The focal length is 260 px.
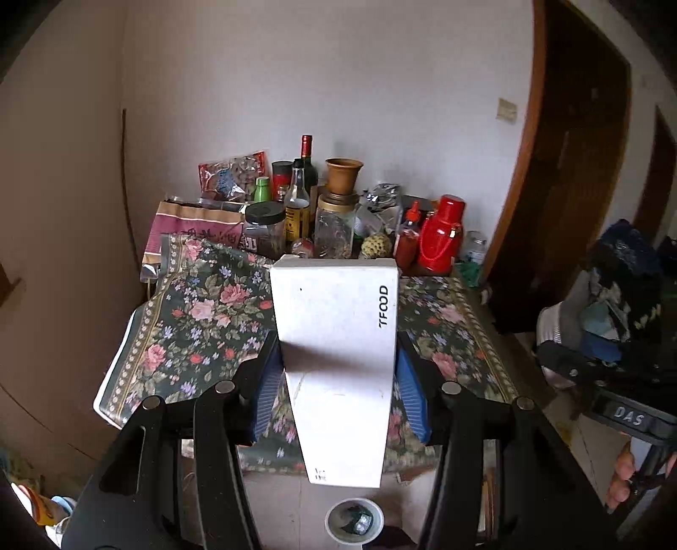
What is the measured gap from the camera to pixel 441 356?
0.428 m

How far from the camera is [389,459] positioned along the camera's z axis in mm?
283

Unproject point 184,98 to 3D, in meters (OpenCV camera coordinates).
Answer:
(-0.518, -0.585, 0.614)

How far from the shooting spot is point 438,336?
470 mm

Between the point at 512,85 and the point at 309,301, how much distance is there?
1061 mm

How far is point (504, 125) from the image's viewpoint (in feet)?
2.285

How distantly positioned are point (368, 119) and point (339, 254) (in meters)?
0.455

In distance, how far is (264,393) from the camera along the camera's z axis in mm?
83

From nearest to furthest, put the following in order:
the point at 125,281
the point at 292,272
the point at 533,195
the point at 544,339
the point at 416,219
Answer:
the point at 292,272 < the point at 544,339 < the point at 416,219 < the point at 125,281 < the point at 533,195

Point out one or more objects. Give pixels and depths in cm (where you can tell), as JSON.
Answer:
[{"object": "floral tablecloth", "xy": [204, 321], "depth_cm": 44.8}, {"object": "white box", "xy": [337, 360], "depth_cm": 11.2}, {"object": "small white bin", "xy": [354, 521]}]

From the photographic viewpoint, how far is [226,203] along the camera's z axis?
630mm

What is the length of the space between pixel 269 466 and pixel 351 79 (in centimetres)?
94.6

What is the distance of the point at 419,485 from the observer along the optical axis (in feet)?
2.446

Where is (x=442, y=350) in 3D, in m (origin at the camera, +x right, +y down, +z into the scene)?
(0.192, 0.144, 0.441)

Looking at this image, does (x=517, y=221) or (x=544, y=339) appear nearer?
(x=544, y=339)

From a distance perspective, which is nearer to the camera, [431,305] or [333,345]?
[333,345]

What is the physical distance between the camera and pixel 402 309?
1.733 feet

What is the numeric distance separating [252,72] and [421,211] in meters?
0.669
